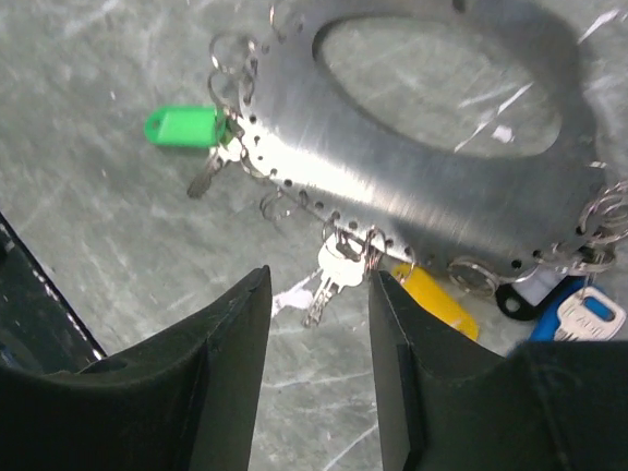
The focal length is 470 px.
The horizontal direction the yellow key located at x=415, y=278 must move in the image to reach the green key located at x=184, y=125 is left.
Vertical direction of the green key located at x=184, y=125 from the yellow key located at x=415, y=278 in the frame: up
